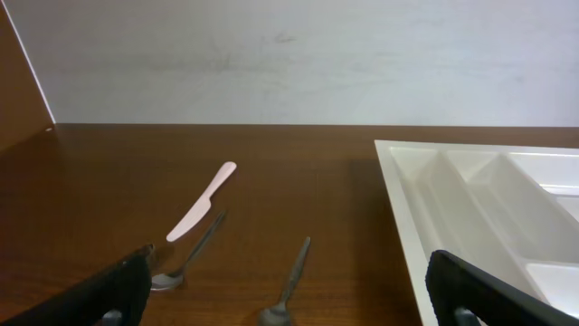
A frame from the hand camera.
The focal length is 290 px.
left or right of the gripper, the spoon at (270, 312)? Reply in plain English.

Horizontally, the spoon at (270, 312) is offset from the gripper to the left.

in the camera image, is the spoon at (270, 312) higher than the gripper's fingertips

No.

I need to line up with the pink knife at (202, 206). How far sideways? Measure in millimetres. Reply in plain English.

I need to move sideways to line up with the pink knife at (202, 206), and the move is 115 millimetres left.

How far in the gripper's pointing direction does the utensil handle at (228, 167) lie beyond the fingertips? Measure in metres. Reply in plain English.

The utensil handle at (228, 167) lies ahead of the gripper tips, along the gripper axis, by 0.338 metres.

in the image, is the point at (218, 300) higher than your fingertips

No.

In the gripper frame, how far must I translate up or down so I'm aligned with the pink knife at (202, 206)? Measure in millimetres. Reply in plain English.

The TCP, moving up or down in the tool frame to center on the pink knife at (202, 206), needs to go 146 millimetres down.

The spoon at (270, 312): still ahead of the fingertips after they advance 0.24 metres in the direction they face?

no

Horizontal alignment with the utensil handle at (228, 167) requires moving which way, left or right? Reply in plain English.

Relative to the gripper, the utensil handle at (228, 167) is on the left.

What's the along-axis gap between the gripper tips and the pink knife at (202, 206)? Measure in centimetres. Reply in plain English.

Only counting the approach direction, the pink knife at (202, 206) is forward of the fingertip plane by 24.6 centimetres.

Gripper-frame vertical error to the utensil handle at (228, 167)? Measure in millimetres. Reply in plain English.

The up/down move of the end effector in its own frame that lines it up with the utensil handle at (228, 167) is 136 millimetres down.

